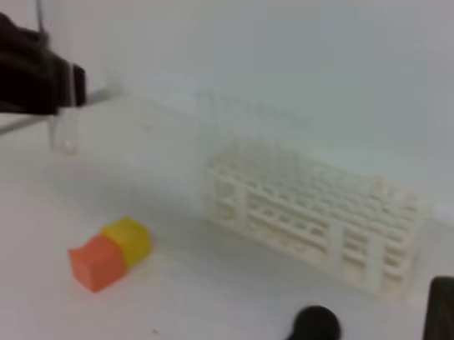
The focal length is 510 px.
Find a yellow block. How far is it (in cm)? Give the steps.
Pixel: (127, 232)
Endpoints: (116, 221), (144, 257)
Size in pixels = √((144 − 116)² + (257 − 221)²) = 46 px
Physical size ≈ 4.5 cm
Distance = focal length × physical size / size in pixels = 510 × 4.5 / 46 = 49.9 cm
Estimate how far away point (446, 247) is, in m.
0.549
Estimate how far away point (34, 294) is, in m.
0.475
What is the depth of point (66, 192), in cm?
63.7
